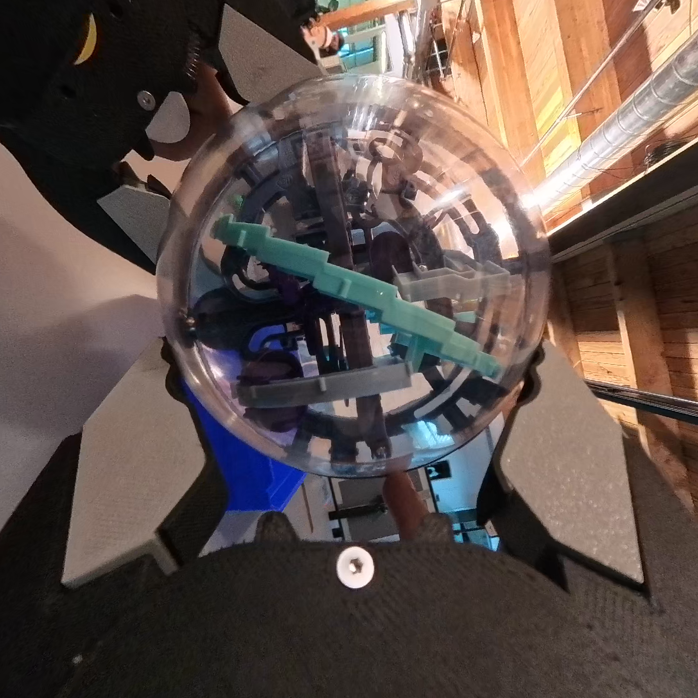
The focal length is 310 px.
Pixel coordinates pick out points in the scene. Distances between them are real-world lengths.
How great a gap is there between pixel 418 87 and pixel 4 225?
312mm

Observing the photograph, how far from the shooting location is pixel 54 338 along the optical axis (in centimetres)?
25.9

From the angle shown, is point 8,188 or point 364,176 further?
point 8,188

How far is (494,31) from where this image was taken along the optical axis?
3.968 metres

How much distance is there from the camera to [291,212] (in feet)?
0.337

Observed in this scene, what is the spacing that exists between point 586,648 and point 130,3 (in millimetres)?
194

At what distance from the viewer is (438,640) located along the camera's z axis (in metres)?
0.042

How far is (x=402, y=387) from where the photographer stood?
0.099m

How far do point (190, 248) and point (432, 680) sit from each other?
11.8 centimetres

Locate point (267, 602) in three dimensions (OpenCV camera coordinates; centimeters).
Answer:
(-1.2, 3.7, 4.6)

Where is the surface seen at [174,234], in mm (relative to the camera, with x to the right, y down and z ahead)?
(-59, -39, 108)

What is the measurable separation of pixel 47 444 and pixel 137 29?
0.269 metres

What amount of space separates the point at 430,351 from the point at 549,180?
332.2cm

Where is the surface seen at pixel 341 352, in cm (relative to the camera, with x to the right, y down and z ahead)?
(-0.2, 0.1, 10.1)

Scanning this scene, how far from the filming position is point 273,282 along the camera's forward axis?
0.338ft

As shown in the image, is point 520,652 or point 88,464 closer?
point 520,652

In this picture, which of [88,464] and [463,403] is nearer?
[88,464]

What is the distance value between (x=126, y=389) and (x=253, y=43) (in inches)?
5.48

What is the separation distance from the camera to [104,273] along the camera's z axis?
0.321 meters

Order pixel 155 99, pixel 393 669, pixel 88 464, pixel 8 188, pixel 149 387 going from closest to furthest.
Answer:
1. pixel 393 669
2. pixel 88 464
3. pixel 149 387
4. pixel 155 99
5. pixel 8 188

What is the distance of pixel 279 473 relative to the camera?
49.6 cm

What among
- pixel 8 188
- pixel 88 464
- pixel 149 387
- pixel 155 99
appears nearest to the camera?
pixel 88 464

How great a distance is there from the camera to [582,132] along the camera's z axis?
2740 millimetres
